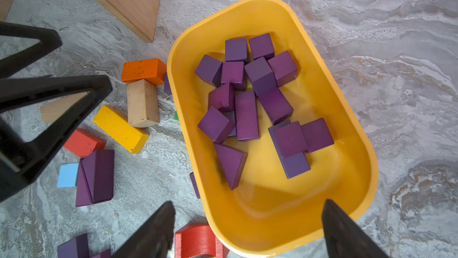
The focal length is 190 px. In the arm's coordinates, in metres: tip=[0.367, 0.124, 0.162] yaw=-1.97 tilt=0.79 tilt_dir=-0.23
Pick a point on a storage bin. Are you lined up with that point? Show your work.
Storage bin: pixel (280, 200)
Going straight down, the gripper lands at: (265, 188)
Offset right in the picture ≈ 0.018 m
Offset up in the picture ≈ -0.013 m
Picture right, in the arm's axes = (cos(yaw), sin(yaw)) = (cos(-1.97), sin(-1.97)) = (-0.389, -0.921)
Picture up, in the arm's axes = (-sin(yaw), cos(yaw)) = (0.921, -0.389)
Move = offset right × picture right + offset up × picture up = 0.018 × (-0.389, -0.921) + (-0.013) × (0.921, -0.389) = (-0.019, -0.012) m
Target = tip + move = (0.367, 0.124) + (-0.019, -0.012) = (0.348, 0.112) m
Distance to move = √((-0.019)² + (-0.012)²) = 0.022 m
Lined up (within 0.02 m)? 0.022 ≥ 0.02, so no
